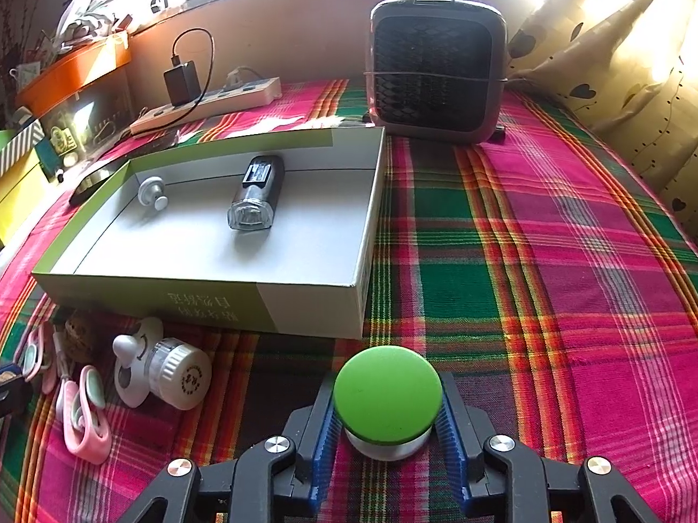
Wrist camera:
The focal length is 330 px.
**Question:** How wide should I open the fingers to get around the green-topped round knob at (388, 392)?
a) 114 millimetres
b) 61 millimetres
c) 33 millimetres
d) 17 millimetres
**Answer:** c) 33 millimetres

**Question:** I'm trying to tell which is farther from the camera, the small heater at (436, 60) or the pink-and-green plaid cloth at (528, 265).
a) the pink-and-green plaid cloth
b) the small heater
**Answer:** b) the small heater

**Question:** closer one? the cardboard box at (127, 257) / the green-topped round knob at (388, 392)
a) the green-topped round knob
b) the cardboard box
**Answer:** a) the green-topped round knob

